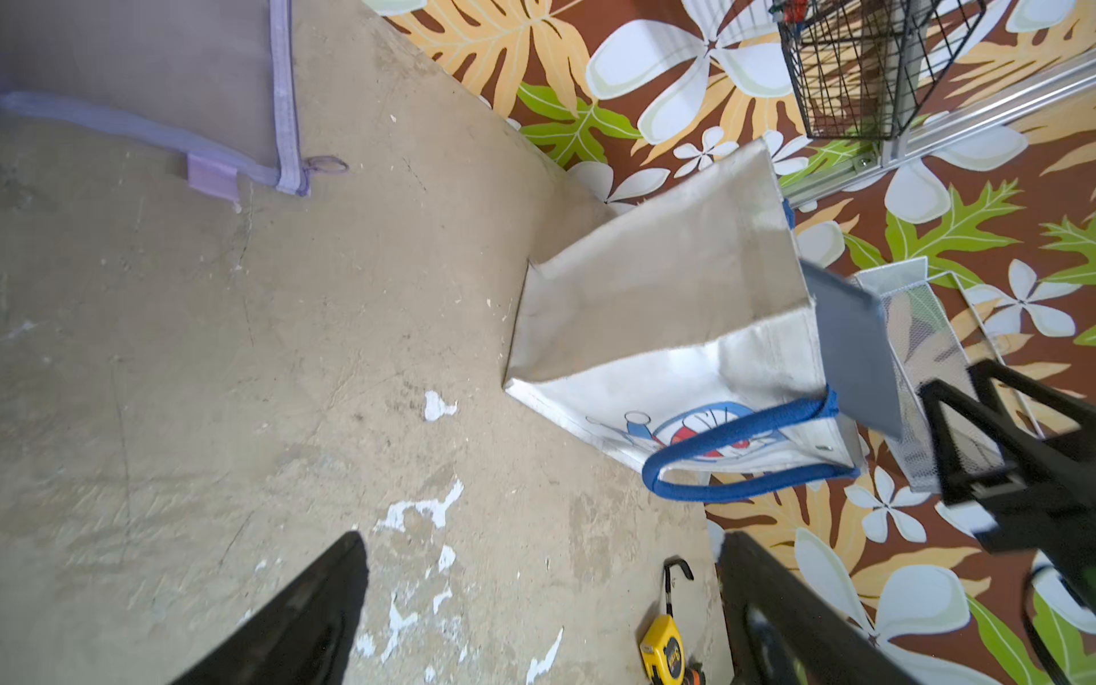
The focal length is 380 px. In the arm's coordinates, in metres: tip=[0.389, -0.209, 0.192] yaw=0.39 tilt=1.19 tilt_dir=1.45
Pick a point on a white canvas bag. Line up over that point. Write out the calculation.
White canvas bag: pixel (652, 297)
Where the gripper would land: (278, 553)
Offset right in the picture ≈ 0.171 m
Offset up in the picture ≈ 0.170 m
Picture right, in the arm's axes = (cos(yaw), sin(yaw)) = (cos(0.39), sin(0.39)) = (0.925, 0.380)
Picture up, in the arm's axes = (-sin(yaw), cos(yaw)) = (-0.380, 0.925)
Move = offset right * picture right + offset up * picture up = 0.171 * (0.925, 0.380) + 0.170 * (-0.380, 0.925) = (0.094, 0.222) m
New position = tip + move = (0.389, -0.209) + (0.094, 0.222) = (0.483, 0.013) m
Distance to move = sqrt(0.094^2 + 0.222^2) = 0.241 m
Already lined up (within 0.02 m)? 0.241 >= 0.02, so no
